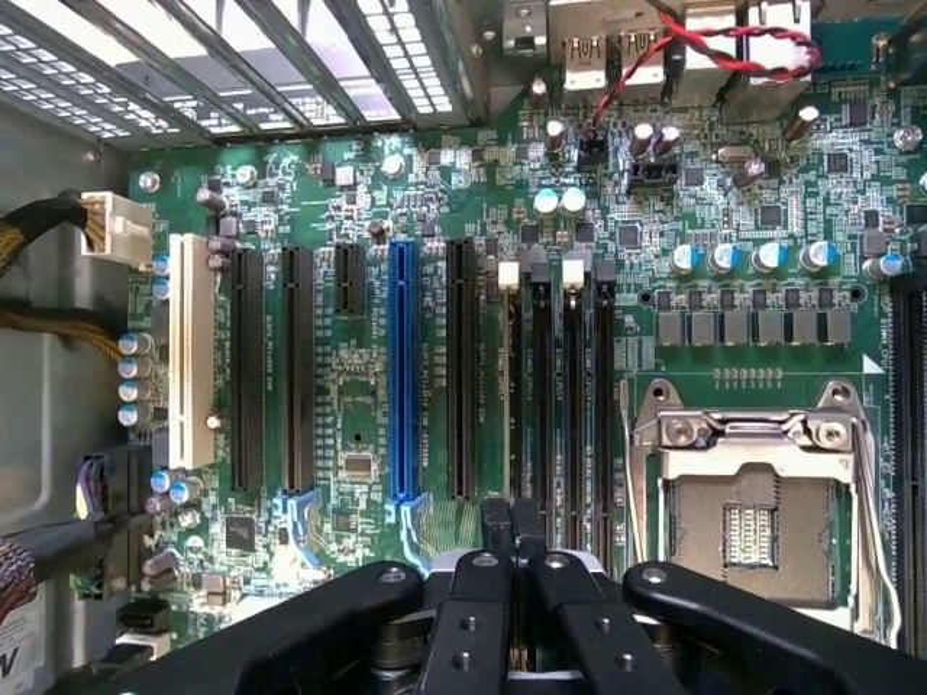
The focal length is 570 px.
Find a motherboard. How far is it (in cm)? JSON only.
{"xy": [619, 325], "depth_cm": 19.5}
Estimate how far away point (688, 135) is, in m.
0.193
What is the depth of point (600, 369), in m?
0.193
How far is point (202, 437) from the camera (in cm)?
21.0
